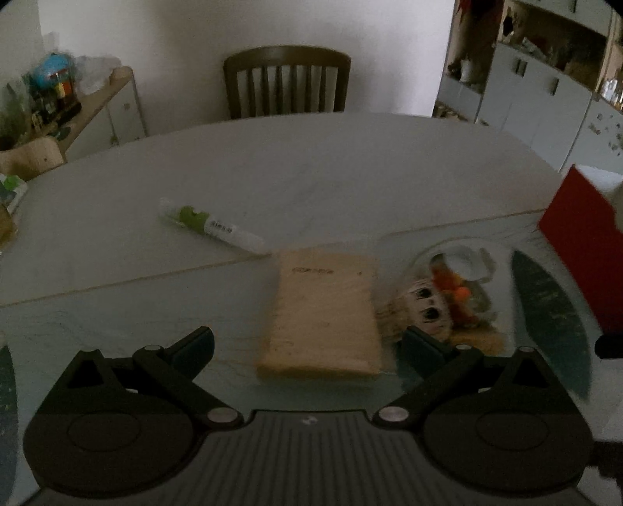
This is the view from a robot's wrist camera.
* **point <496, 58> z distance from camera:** 64.0 in.
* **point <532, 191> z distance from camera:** 14.7 in.
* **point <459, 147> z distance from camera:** 17.1 in.
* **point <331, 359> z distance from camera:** 7.0 in.
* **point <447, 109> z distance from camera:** 93.1 in.
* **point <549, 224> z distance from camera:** 11.5 in.
